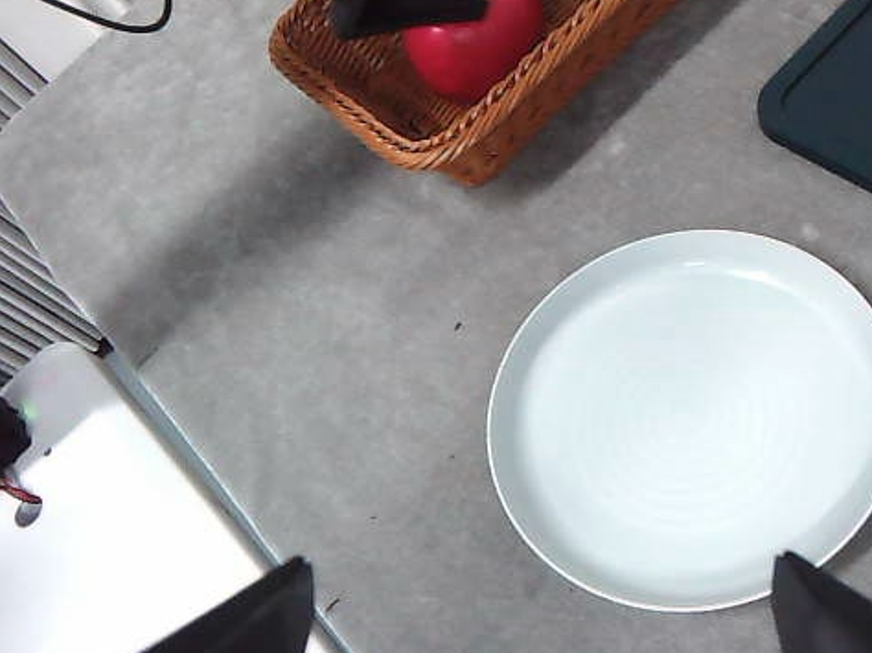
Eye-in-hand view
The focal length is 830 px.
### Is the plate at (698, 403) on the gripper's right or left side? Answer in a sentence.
That's right.

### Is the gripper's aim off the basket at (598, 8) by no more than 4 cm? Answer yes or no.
No.

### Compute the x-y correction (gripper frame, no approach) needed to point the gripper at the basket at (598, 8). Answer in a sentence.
Move the gripper 2.9 cm right and 9.7 cm up.

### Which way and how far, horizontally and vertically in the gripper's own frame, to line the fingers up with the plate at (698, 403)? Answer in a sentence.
To line the gripper up with the plate at (698, 403) in its own frame, it should move 7.2 cm right and 7.7 cm down.

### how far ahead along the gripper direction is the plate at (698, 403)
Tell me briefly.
Roughly 25.3 cm.

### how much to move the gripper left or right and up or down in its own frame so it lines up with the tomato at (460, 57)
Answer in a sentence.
The sideways and vertical offset from the gripper's axis to the tomato at (460, 57) is 4.7 cm left and 7.3 cm up.

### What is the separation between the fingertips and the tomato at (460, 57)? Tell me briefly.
roughly 41.6 cm

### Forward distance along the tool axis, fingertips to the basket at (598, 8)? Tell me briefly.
Around 37.2 cm to go.

